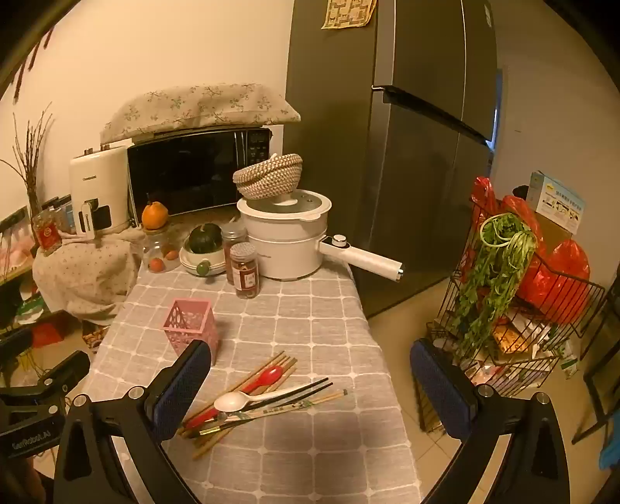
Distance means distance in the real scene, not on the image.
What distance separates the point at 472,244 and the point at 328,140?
1.789 ft

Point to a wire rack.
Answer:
[543, 330]

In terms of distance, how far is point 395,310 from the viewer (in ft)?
3.246

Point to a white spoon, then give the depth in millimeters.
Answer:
(233, 401), 305 millimeters

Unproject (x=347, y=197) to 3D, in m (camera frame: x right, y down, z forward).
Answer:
(0.110, -0.230, 0.699)

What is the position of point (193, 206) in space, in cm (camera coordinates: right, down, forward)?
(-36.1, -20.3, 64.8)

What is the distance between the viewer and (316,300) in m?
0.542

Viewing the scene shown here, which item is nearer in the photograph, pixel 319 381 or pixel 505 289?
pixel 505 289

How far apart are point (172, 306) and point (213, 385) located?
15.1 cm

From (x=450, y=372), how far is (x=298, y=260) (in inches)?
19.66

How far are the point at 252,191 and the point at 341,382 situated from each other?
1.444 ft

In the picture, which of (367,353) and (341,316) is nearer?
(367,353)

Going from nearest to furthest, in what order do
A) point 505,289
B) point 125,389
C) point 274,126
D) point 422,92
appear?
point 505,289 → point 125,389 → point 422,92 → point 274,126

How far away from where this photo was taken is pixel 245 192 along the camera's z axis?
52.9 cm

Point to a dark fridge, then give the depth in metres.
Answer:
[407,155], 0.569 metres

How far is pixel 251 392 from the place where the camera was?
0.341 meters

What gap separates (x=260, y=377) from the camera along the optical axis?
36.0cm

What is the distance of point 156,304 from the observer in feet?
1.573

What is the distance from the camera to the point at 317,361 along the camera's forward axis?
406 millimetres

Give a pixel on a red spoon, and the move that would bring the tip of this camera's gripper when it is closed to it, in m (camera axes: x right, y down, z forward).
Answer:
(267, 376), offset (-0.073, 0.133, 0.231)

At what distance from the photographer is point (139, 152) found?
0.468m
